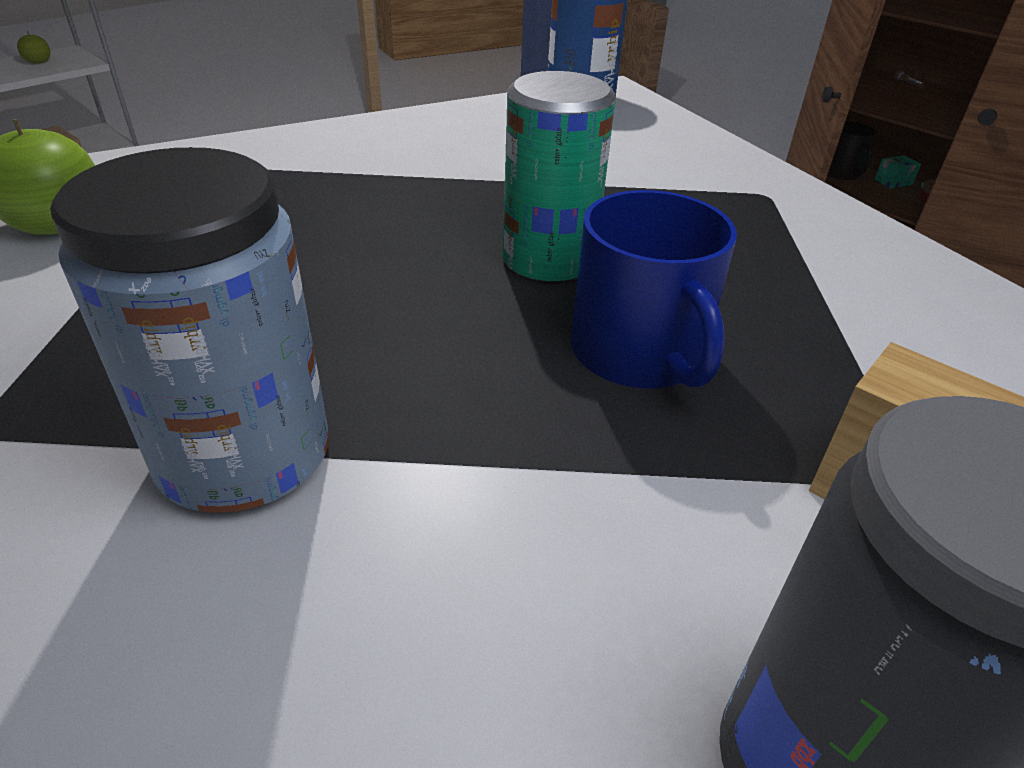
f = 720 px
1. distance camera the can at pixel (x=553, y=170)
roughly 43.6 cm
2. How far is the jar at pixel (x=198, y=321) from where the picture was taken?
roughly 26.2 cm
3. Which would the camera see as farther away: the mug at pixel (x=651, y=297) or pixel (x=33, y=153)?
pixel (x=33, y=153)
4. What is the Euclidean distance between the can at pixel (x=553, y=170) and pixel (x=210, y=188)?
roughly 22.3 cm
5. What is the distance between the camera and pixel (x=294, y=404)?
roughly 31.5 cm
